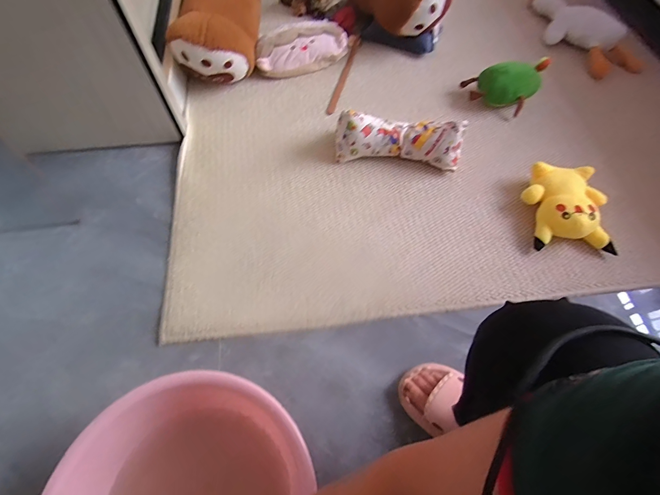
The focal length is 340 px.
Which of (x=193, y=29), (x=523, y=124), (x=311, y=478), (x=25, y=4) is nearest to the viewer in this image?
(x=311, y=478)

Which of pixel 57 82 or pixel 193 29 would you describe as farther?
pixel 193 29

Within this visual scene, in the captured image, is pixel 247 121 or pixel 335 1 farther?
pixel 335 1

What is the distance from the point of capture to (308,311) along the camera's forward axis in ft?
2.343

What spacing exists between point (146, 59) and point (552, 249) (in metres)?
0.994

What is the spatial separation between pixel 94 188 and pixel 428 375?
0.879 m

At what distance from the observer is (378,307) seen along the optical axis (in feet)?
2.207

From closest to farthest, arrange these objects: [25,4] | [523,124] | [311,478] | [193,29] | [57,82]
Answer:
[311,478] → [25,4] → [57,82] → [193,29] → [523,124]

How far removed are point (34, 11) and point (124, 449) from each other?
80.5 cm

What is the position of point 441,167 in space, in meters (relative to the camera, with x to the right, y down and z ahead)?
(0.288, -0.207, 0.866)

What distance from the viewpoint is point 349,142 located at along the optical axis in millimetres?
841

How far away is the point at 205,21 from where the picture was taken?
88.7 centimetres

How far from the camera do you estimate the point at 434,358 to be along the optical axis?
2.181 feet

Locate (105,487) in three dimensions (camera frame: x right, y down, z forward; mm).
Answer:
(-342, 366, 512)

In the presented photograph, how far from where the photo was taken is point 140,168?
875mm

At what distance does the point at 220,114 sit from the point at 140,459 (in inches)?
33.86

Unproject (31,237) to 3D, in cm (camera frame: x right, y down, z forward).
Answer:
(-68.6, -2.2, 77.0)

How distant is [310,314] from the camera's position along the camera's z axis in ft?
2.326

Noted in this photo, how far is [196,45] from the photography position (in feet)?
2.848

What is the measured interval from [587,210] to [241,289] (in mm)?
787

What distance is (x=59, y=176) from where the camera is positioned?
85.7 centimetres

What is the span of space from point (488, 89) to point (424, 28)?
27.4cm

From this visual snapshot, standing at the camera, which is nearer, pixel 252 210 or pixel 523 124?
pixel 252 210
